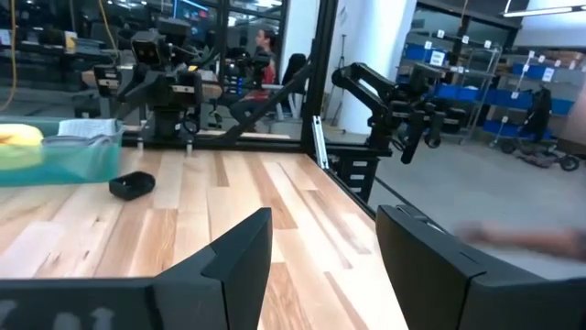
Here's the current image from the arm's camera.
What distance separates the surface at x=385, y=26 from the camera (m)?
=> The camera is 3.271 m from the surface at x=385, y=26.
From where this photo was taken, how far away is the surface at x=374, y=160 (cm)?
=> 91.7 cm or so.
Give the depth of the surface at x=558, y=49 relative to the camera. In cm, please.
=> 414.8 cm.
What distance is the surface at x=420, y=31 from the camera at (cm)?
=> Estimated at 409.5 cm.
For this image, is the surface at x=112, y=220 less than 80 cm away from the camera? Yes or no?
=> Yes.
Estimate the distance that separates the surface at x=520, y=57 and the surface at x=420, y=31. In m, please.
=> Around 1.643 m.
